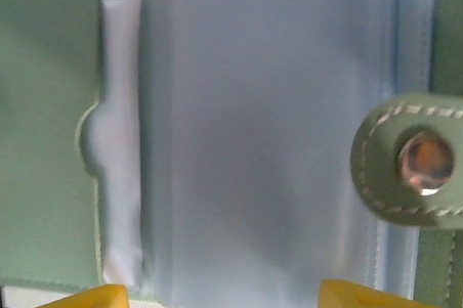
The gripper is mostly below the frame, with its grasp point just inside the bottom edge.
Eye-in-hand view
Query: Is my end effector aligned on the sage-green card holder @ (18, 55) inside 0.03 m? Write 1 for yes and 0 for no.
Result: 0
